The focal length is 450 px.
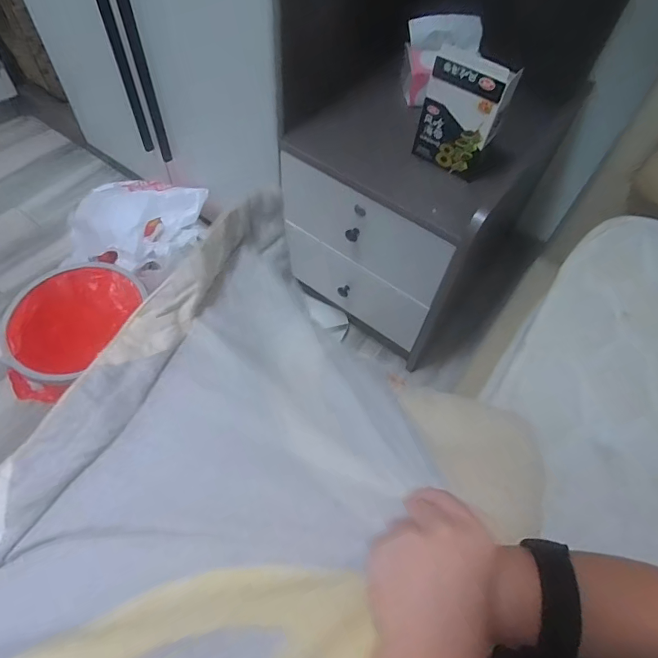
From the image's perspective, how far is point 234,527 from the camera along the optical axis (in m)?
0.316

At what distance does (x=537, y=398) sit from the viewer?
599 millimetres

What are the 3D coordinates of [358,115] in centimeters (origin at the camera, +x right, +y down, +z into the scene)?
(5.7, -42.1, 88.6)

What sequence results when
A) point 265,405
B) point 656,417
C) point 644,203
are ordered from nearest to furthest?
point 265,405 → point 656,417 → point 644,203

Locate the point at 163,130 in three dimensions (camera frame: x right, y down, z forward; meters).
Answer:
(-0.383, -0.458, 1.033)

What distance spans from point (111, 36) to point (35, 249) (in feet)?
1.940

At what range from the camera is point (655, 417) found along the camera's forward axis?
0.581 m

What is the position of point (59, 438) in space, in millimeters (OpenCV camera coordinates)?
(-204, 82, 337)

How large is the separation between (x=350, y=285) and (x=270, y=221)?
0.470 m

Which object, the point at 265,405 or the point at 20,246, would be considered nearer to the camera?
the point at 265,405

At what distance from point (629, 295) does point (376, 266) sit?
42.6 cm

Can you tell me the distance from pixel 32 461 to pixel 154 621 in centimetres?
15.0

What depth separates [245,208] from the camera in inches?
19.60

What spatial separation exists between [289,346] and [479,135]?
0.528 m

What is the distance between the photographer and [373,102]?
2.876ft

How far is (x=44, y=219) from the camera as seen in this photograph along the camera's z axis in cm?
125.0

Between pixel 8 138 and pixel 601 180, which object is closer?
pixel 601 180

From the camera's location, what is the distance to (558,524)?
0.517 m

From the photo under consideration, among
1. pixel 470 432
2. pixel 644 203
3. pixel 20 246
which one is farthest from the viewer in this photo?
pixel 20 246

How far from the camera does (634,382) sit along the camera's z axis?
60.2 cm

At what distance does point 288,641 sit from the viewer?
25.9 cm

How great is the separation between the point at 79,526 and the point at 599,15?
1.172 meters

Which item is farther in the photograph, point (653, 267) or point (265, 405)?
point (653, 267)
